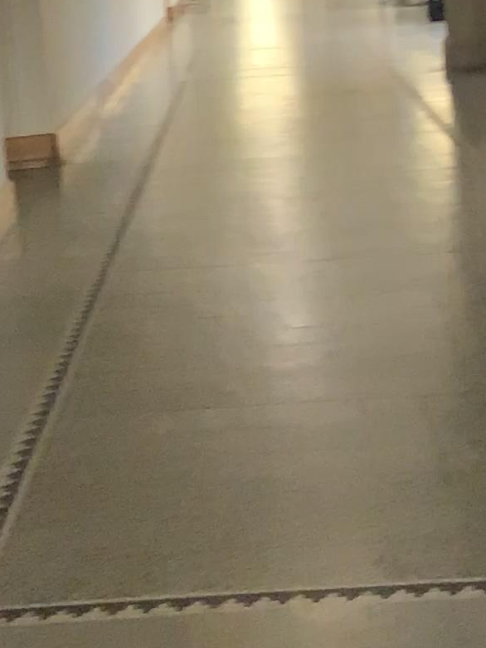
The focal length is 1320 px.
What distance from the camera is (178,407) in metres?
4.33

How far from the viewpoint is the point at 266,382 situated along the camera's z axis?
4489 millimetres

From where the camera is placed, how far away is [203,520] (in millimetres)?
3560

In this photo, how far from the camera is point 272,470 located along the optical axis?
3.83m
